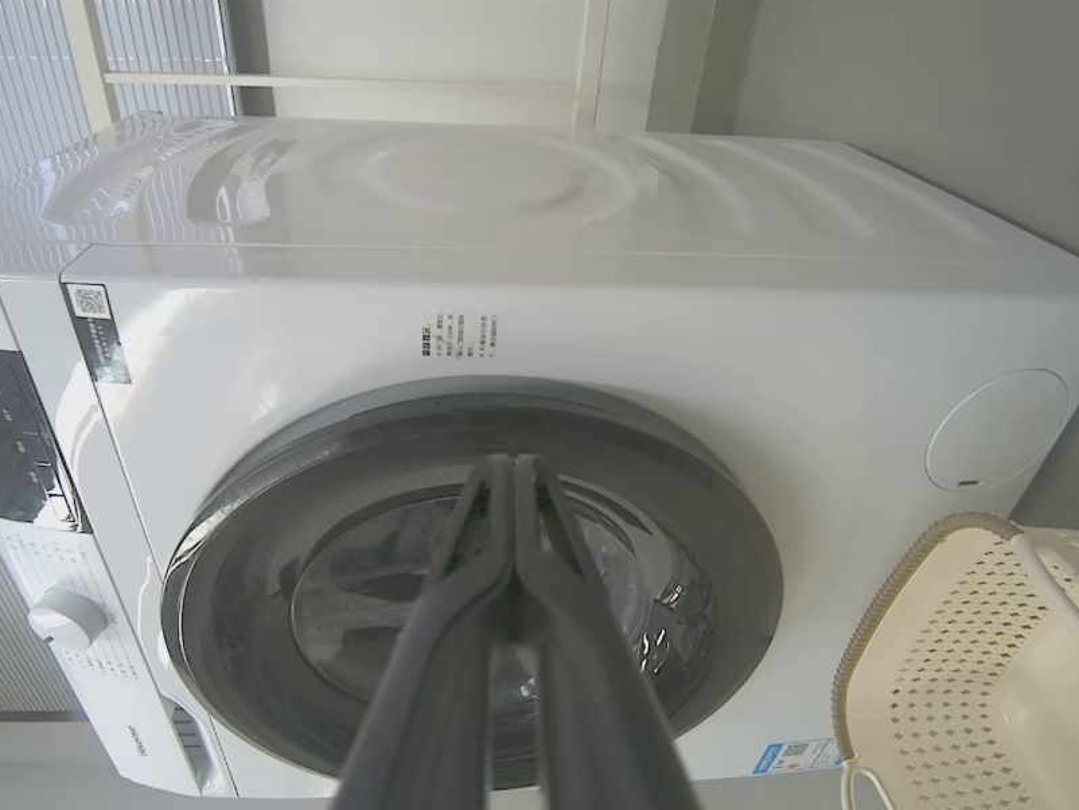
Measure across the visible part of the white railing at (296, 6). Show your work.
Real size ≈ 87.6 cm
Opposite edges: (62, 6), (608, 6)
Size in the image = 608 - 62 = 546 px
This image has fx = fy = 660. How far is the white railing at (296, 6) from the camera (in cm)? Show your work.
Distance = focal length * real size / size in the image = 660 * 87.6 / 546 = 105.9 cm
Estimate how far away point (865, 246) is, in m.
0.480
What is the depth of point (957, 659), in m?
0.552
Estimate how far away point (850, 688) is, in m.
0.574
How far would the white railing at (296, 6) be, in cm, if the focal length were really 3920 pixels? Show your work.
Distance = focal length * real size / size in the image = 3920 * 87.6 / 546 = 628.9 cm
